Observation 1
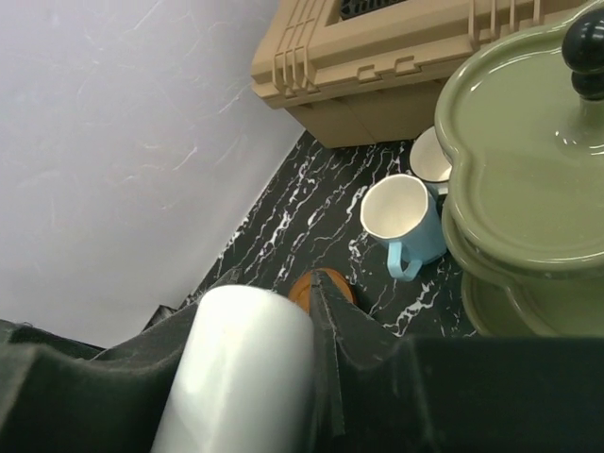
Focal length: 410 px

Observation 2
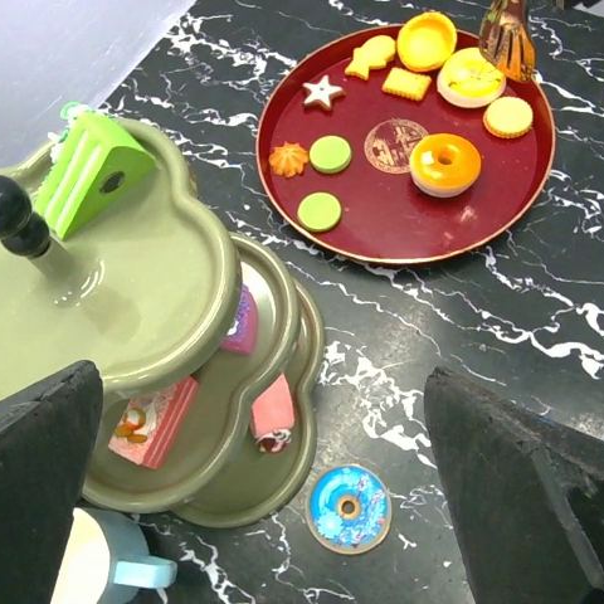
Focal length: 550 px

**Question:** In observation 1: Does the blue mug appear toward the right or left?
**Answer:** right

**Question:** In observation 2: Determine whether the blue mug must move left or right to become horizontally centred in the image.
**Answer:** right

